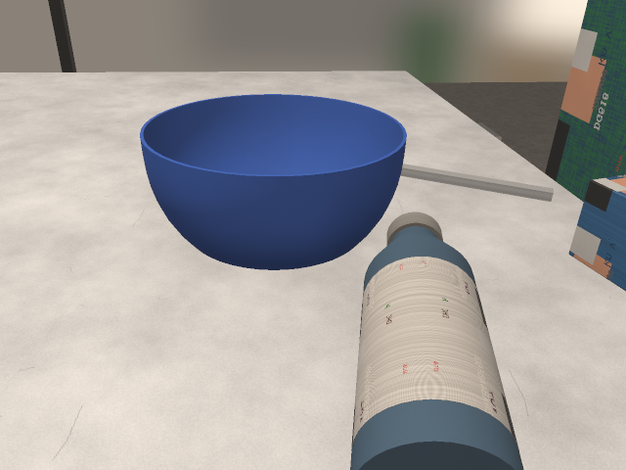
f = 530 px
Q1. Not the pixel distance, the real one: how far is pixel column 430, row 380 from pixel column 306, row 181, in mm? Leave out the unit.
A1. 129

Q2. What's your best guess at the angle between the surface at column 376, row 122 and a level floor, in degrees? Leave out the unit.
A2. 89

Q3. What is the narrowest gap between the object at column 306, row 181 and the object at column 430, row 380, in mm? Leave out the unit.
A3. 13

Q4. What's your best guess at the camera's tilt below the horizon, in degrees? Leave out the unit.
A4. 29

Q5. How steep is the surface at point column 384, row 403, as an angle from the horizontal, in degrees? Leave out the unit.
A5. 42

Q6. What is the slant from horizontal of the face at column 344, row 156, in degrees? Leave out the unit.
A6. 71

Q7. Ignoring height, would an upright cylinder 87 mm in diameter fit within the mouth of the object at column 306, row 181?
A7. Yes.

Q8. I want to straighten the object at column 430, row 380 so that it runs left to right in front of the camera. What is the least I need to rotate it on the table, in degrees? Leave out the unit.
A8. 83

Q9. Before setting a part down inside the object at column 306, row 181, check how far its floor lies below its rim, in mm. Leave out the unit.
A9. 63

